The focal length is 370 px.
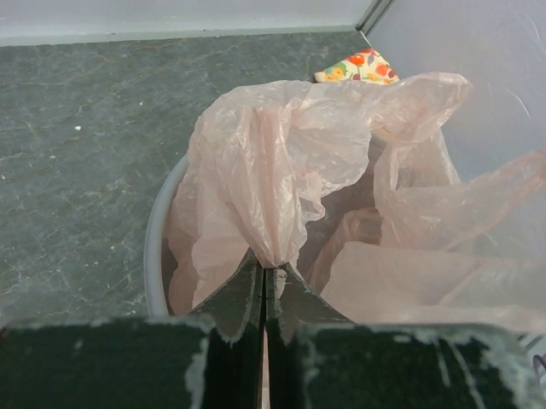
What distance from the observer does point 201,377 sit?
0.108 feet

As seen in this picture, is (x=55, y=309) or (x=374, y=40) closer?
(x=55, y=309)

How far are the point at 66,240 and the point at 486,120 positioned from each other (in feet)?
2.412

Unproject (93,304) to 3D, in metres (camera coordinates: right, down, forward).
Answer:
(-0.209, 0.116, 0.423)

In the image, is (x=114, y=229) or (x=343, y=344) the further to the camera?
(x=114, y=229)

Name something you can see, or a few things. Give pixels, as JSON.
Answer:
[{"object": "half-inserted trash bag", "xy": [287, 163]}]

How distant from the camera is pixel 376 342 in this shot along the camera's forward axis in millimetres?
32

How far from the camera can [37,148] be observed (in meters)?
0.470

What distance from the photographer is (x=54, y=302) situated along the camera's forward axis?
0.409m

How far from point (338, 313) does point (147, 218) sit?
0.446 metres

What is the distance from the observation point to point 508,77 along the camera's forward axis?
2.131 ft

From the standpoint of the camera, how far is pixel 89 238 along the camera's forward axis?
0.451 metres

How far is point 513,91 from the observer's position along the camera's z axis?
2.133 feet

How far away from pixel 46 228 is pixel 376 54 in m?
0.690

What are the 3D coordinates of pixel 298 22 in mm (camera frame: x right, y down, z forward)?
(52, -377, 760)

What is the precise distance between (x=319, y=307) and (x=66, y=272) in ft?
1.405

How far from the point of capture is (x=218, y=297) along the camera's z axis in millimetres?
91

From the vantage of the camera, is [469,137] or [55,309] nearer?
[55,309]
